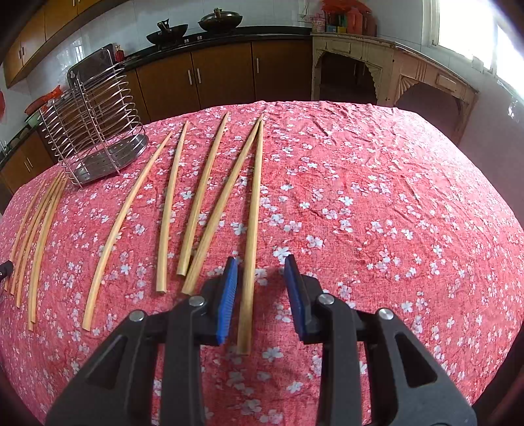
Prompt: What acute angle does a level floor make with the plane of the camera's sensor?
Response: ~40 degrees

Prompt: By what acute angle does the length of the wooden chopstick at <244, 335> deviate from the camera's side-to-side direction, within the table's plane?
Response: ~88 degrees

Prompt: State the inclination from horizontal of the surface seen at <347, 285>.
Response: ~0 degrees

